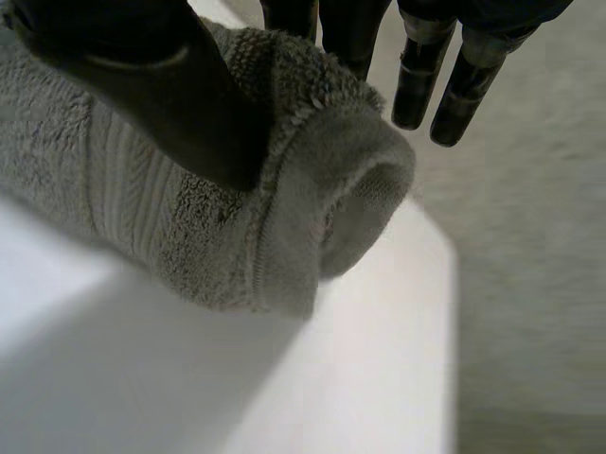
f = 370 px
Looking at pixel (469, 218) and pixel (337, 403), the one further back is pixel (469, 218).
The depth of pixel (507, 79) is 52.5 cm.
The z-distance from the camera to pixel (414, 267) is 46.6 cm.
Along the camera's viewing axis, pixel (537, 126) is 52.8 cm out.
Pixel (423, 189) lies at roughly 61.9 cm from the camera.
